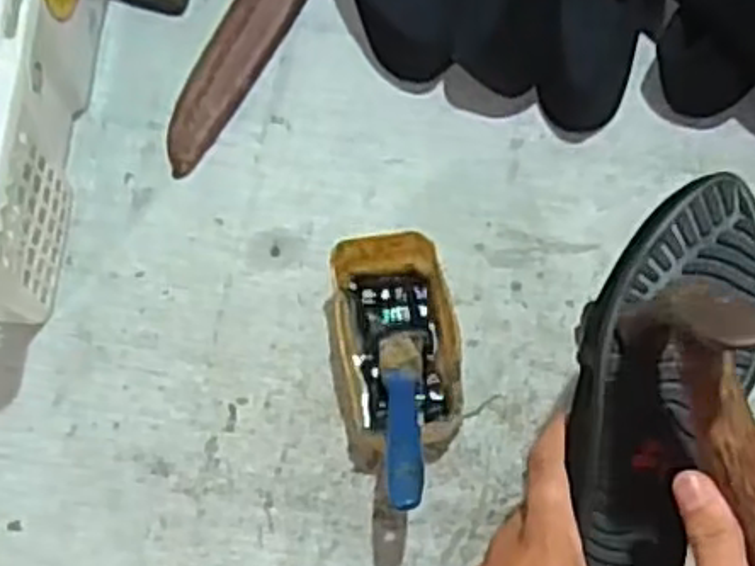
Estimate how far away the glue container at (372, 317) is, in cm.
64.2
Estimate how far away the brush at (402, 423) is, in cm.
59.7
